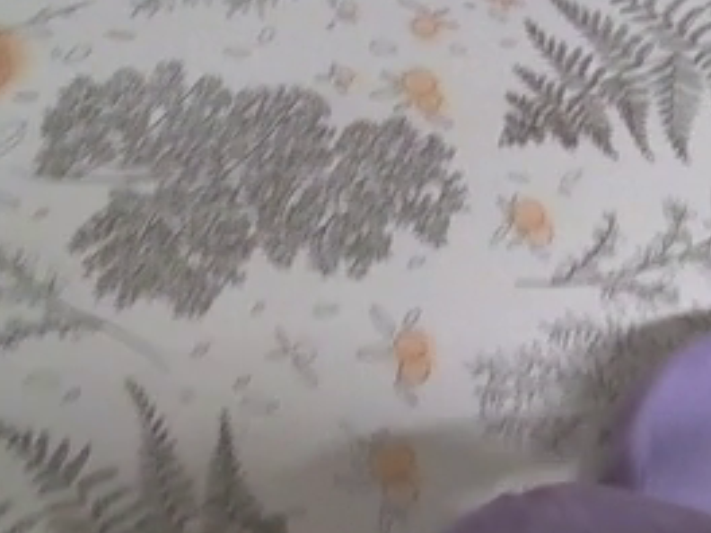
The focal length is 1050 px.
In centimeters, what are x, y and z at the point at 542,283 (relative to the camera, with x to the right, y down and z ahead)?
(5.9, 0.6, 33.0)

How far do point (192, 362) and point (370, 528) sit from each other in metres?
0.07

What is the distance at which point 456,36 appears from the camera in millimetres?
375

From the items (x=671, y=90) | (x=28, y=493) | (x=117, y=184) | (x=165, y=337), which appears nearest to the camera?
(x=28, y=493)

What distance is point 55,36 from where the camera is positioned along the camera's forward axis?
362 mm

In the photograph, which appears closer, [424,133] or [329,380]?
[329,380]

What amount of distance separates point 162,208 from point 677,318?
16.4cm

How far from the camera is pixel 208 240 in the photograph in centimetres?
32.9

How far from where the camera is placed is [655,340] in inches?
12.76

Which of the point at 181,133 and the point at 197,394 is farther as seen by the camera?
the point at 181,133

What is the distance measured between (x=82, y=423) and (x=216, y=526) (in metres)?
0.05

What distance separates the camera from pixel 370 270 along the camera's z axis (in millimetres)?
328

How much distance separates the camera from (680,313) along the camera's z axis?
32.8 cm

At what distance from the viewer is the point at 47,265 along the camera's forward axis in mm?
322

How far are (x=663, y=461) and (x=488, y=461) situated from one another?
53 millimetres

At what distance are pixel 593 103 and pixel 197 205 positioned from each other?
13.8 centimetres

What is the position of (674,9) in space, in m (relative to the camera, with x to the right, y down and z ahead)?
(0.117, -0.094, 0.388)

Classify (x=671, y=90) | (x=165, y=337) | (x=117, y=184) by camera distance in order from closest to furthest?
(x=165, y=337) < (x=117, y=184) < (x=671, y=90)

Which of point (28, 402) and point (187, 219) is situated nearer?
point (28, 402)

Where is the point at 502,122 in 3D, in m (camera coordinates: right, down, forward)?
(0.050, -0.048, 0.359)

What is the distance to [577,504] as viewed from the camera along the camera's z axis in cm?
24.9

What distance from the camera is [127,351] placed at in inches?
12.23

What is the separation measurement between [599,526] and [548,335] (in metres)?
0.09
